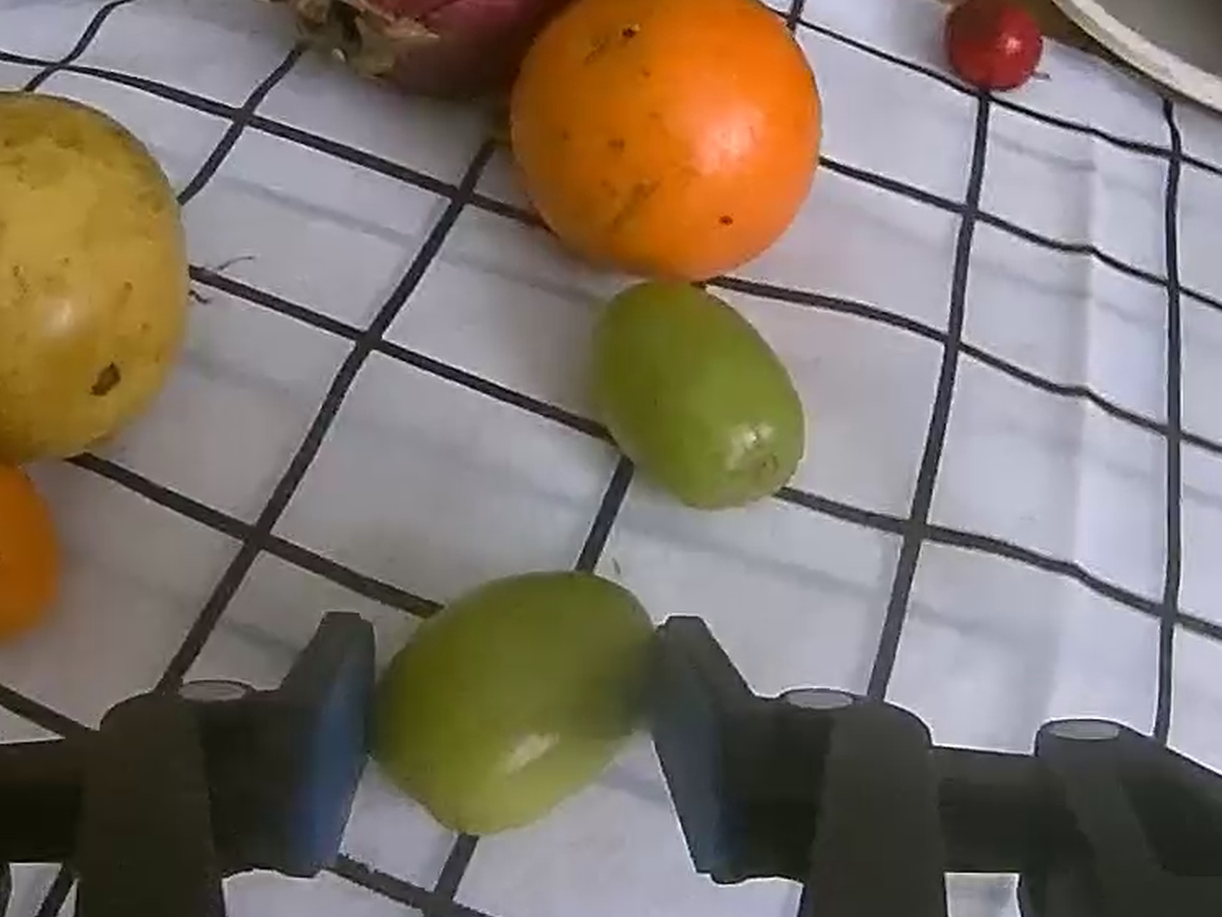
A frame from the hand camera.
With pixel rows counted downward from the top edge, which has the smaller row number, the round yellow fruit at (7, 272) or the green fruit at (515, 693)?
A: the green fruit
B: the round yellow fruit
B
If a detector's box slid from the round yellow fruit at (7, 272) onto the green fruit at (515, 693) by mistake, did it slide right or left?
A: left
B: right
B
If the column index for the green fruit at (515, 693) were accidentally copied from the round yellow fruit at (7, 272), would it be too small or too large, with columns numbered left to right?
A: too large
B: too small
B
